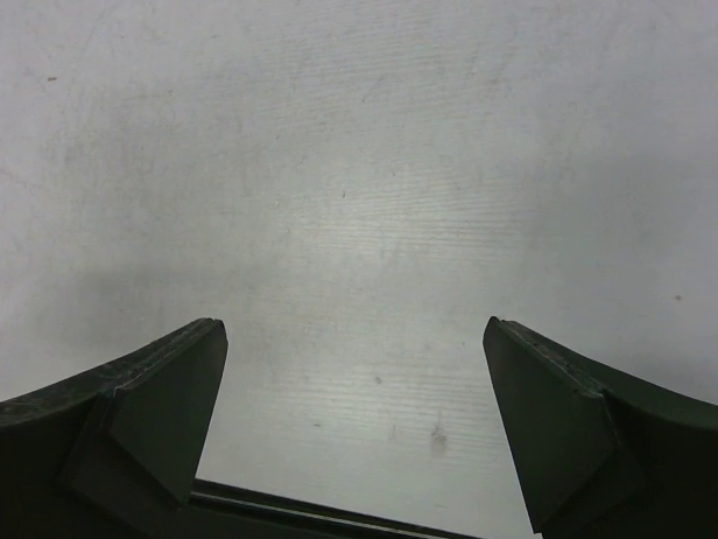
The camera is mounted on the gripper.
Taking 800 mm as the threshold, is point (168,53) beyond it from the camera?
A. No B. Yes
A
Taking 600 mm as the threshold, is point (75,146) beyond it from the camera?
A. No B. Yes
A
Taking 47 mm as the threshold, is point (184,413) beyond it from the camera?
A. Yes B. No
A
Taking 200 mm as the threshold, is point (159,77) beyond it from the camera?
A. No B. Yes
B
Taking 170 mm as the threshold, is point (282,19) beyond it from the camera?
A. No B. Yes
B
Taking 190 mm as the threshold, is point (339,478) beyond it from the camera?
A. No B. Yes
B
